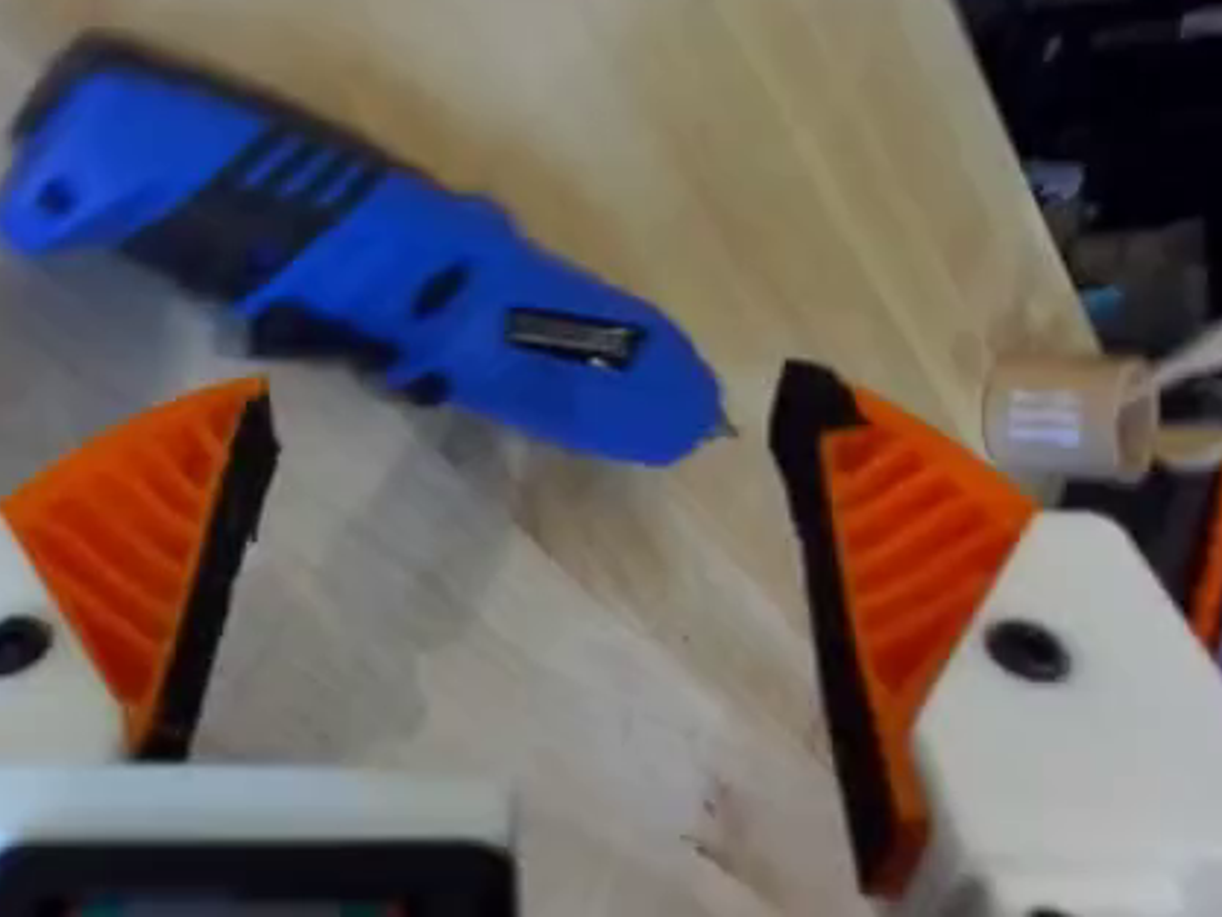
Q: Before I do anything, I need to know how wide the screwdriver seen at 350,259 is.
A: The width across the screwdriver seen at 350,259 works out to 4.6 cm.
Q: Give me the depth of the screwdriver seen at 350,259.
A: In this image, the depth of the screwdriver seen at 350,259 is roughly 23.2 cm.
